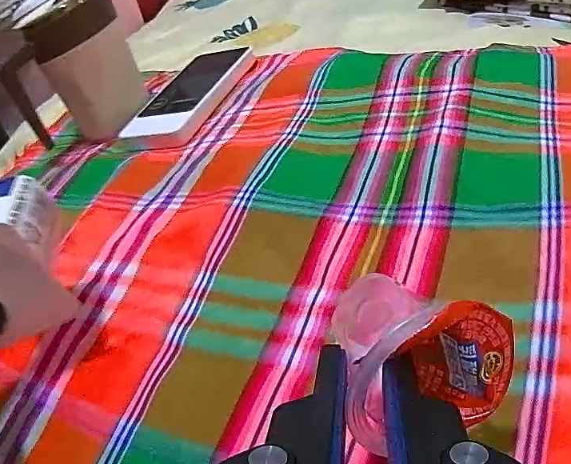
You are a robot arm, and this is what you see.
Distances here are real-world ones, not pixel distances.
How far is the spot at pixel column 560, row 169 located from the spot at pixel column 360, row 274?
about 4.6 in

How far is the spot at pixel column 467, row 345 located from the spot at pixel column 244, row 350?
about 4.7 in

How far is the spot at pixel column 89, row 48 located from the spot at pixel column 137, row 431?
about 12.3 in

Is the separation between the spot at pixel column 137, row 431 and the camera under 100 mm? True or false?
false

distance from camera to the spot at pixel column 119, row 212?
about 12.6 in

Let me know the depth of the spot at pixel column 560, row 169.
about 8.6 in

